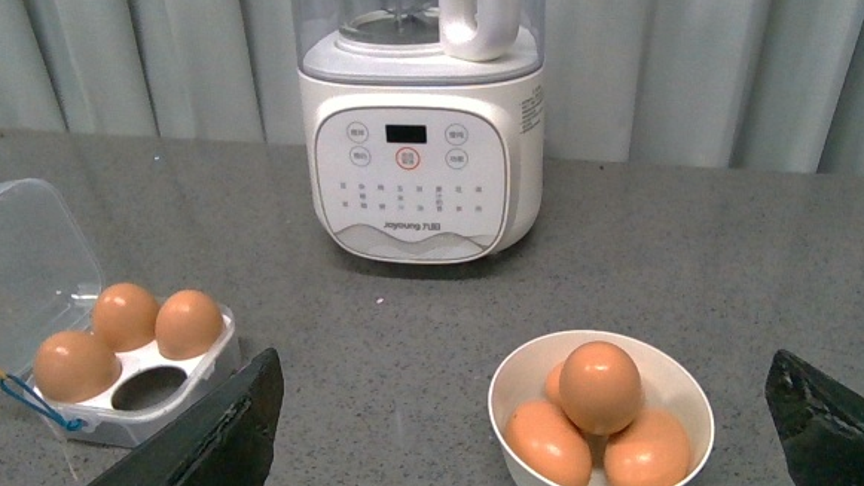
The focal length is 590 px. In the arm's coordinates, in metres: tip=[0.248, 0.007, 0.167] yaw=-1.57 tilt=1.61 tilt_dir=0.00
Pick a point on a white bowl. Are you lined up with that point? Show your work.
White bowl: pixel (687, 477)
Going straight down, the gripper lands: below the image
Error right in the image: about 0.095 m
Error up in the image: about 0.119 m
Image right, in the arm's axes = (cos(yaw), sin(yaw)) = (cos(-1.57), sin(-1.57)) = (0.001, -1.000)
Image up, in the arm's axes = (-sin(yaw), cos(yaw)) = (1.000, 0.001)
Move = error right * image right + error up * image up = 0.095 * (0.001, -1.000) + 0.119 * (1.000, 0.001) = (0.119, -0.095) m
New position = tip + move = (0.248, 0.007) + (0.119, -0.095) = (0.367, -0.088) m
Length of the move = sqrt(0.119^2 + (-0.095)^2) = 0.152 m
Lined up (within 0.02 m)? 0.152 >= 0.02, so no
